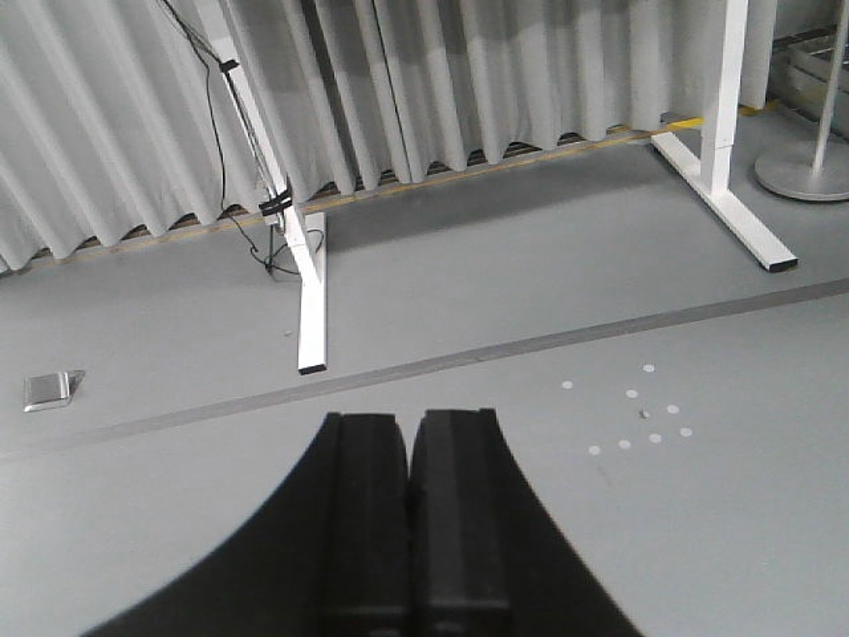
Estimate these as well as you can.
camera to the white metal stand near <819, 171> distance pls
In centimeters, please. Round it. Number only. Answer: 164
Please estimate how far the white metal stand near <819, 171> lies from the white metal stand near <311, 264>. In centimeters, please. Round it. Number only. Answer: 130
